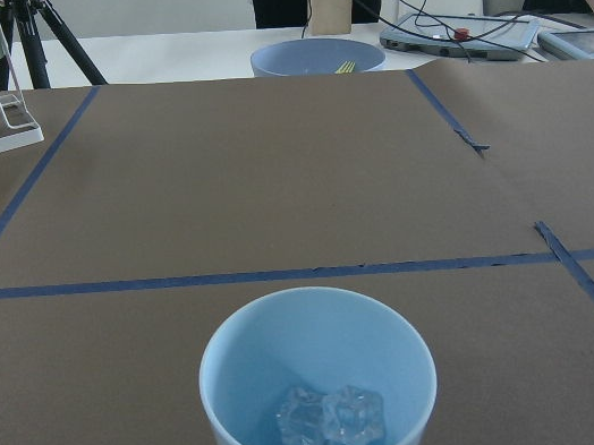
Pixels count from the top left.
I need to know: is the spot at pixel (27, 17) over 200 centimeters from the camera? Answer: No.
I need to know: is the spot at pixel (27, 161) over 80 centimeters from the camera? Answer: No.
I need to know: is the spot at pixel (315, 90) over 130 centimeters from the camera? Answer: No.
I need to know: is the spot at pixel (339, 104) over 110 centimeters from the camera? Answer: No.
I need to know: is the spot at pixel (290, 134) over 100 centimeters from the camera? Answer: No.
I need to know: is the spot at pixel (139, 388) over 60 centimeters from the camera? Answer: No.
